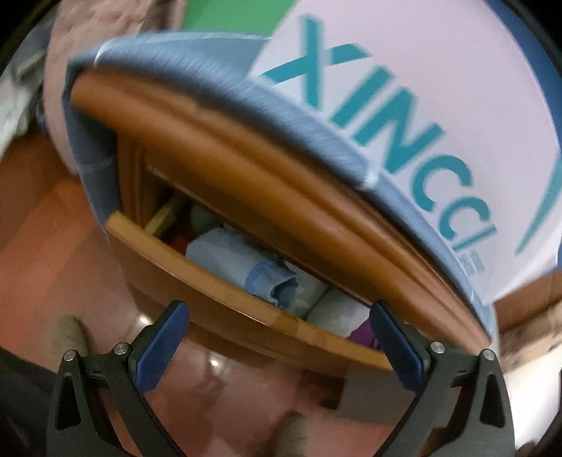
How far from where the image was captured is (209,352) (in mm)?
393

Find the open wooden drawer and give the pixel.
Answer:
[225, 299]

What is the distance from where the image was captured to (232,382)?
0.383 metres

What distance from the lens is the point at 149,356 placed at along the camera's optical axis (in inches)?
2.52

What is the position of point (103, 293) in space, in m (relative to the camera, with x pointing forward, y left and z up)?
(0.341, 0.382, -0.118)

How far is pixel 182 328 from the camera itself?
0.100m

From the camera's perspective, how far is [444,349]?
0.196 feet

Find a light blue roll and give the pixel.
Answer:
(242,264)

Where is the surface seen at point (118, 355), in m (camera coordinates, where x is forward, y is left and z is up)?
(0.057, 0.062, -0.045)

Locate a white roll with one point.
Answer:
(337, 313)

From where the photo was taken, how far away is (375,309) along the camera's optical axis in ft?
0.339

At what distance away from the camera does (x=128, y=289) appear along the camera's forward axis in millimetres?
380

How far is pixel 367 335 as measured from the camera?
228mm
